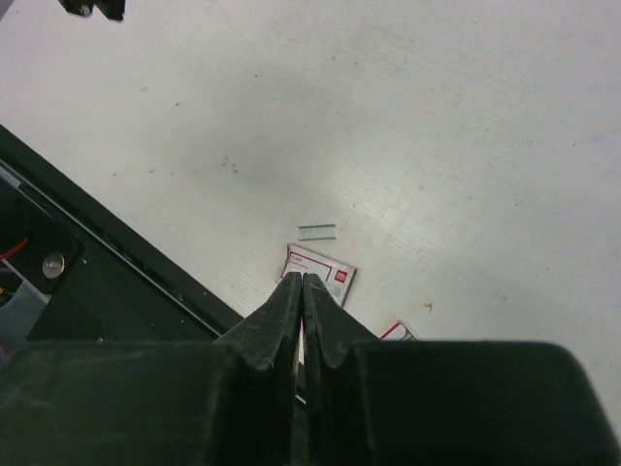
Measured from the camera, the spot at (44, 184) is 462 millimetres away.
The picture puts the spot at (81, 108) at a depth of 466 millimetres.
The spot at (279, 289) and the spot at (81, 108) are 471 millimetres apart.
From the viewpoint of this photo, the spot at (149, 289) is 400 millimetres away.
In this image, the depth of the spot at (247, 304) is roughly 367 millimetres.
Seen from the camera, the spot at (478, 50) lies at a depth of 352 millimetres.
